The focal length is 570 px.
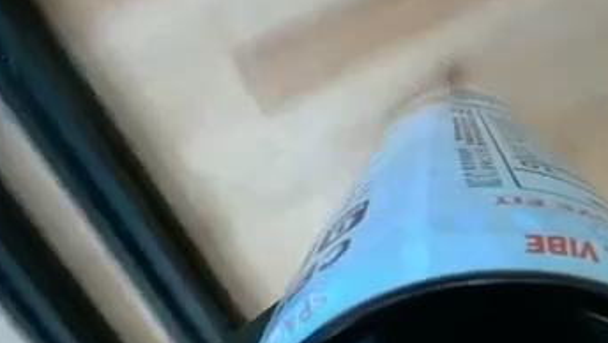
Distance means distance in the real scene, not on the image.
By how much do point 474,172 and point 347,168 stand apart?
0.394 ft

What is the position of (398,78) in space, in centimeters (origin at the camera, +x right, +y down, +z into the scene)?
(3.2, -3.1, 19.3)

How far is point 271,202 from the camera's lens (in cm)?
21.7

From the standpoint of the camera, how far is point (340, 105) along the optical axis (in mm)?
200

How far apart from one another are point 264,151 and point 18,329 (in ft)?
0.412

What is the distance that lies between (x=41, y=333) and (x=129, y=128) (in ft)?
0.305

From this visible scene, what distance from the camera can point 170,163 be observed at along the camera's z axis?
22.3 cm

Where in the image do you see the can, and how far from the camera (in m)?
[504, 200], 0.072 m

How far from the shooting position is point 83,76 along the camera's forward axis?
0.724ft

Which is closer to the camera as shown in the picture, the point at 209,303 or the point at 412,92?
the point at 412,92

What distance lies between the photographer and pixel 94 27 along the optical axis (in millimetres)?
215

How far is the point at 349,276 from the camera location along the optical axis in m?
0.066

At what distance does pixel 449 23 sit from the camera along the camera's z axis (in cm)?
18.4

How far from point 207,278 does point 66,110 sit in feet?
0.253

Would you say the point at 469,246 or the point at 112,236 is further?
the point at 112,236

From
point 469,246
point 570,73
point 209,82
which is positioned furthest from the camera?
point 209,82

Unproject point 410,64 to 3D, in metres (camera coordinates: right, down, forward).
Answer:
(0.036, -0.035, 0.190)

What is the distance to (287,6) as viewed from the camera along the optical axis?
0.196m
